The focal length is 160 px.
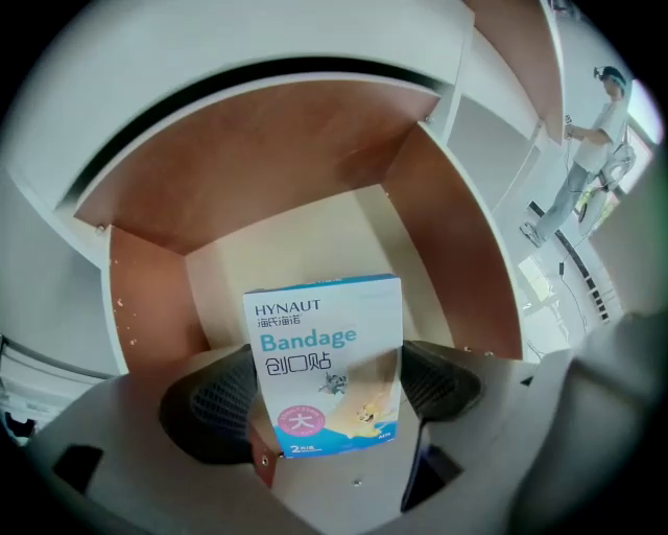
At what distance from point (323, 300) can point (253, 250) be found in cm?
12.4

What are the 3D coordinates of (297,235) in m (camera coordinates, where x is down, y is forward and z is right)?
(-0.035, 0.167, -0.037)

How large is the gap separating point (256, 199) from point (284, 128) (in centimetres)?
7.1

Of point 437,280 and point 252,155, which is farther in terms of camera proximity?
point 437,280

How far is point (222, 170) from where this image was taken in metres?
0.087

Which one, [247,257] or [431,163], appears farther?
[247,257]

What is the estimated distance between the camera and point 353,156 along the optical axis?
12.9cm

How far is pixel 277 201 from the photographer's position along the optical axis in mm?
149

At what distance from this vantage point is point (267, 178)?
4.55 inches

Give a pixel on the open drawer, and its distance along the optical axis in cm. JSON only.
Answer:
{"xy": [459, 252], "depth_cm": 12.4}

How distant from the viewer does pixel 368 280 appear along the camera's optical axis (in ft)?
0.248

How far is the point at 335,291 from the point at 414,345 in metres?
0.048

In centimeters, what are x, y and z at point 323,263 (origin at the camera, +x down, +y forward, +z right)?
(-0.4, 16.3, -1.0)

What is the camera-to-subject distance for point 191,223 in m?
0.114

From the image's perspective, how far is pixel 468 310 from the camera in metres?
0.133

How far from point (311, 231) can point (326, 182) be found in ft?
0.179

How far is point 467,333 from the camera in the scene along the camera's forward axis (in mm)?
139

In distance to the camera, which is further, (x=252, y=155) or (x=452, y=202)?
(x=452, y=202)
